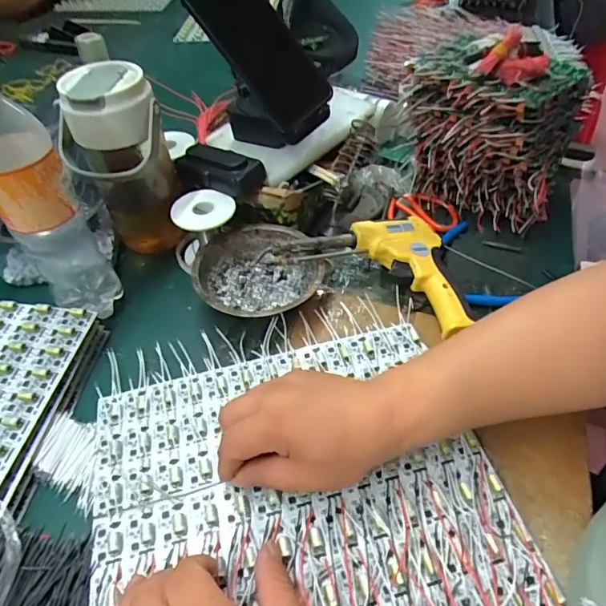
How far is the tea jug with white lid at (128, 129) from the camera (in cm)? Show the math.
Edge pixels: (85, 33), (140, 253)
True span across the view ≈ 23.0 cm
Span in the image = √((140 - 85)² + (253 - 33)²) = 227 px
Focal length ≈ 460 px
Depth = focal length · true span / span in the image = 460 · 23.0 / 227 = 46.6 cm
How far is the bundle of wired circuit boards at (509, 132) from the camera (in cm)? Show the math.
Edge pixels: (497, 33), (497, 230)
True span across the view ≈ 21.9 cm
Span in the image = 230 - 33 = 197 px
Depth = focal length · true span / span in the image = 460 · 21.9 / 197 = 51.1 cm
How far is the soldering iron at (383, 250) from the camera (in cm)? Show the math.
Edge pixels: (267, 247), (467, 327)
True span across the view ≈ 22.0 cm
Span in the image = √((467 - 267)² + (327 - 247)²) = 215 px
Depth = focal length · true span / span in the image = 460 · 22.0 / 215 = 47.1 cm
